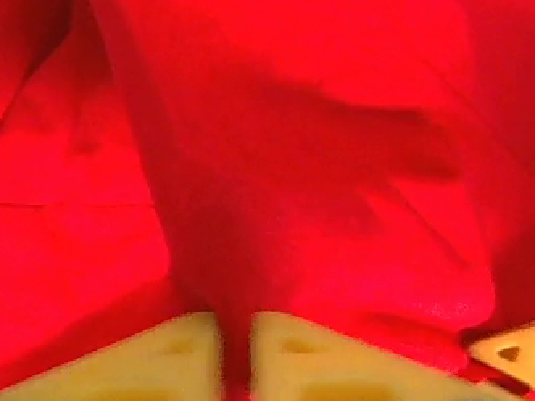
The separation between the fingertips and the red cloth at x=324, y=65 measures 0.12 m.
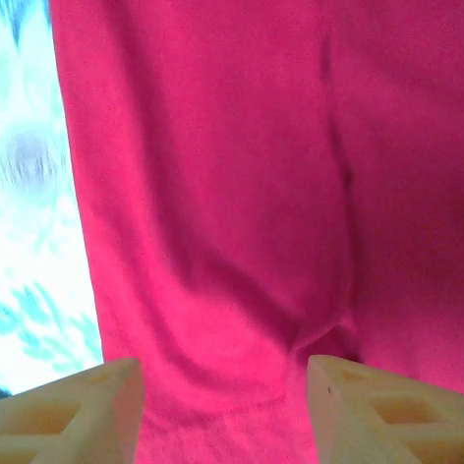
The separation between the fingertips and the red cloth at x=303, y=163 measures 0.09 m.
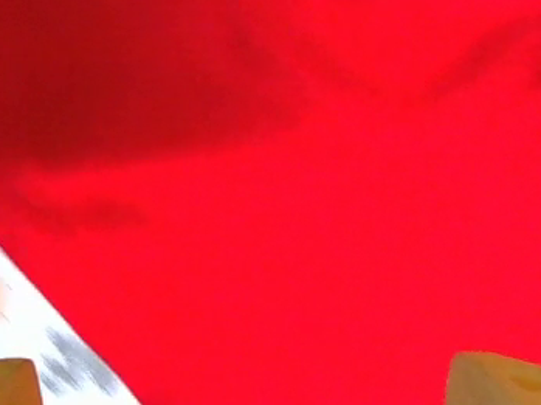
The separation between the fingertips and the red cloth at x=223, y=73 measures 0.13 m.
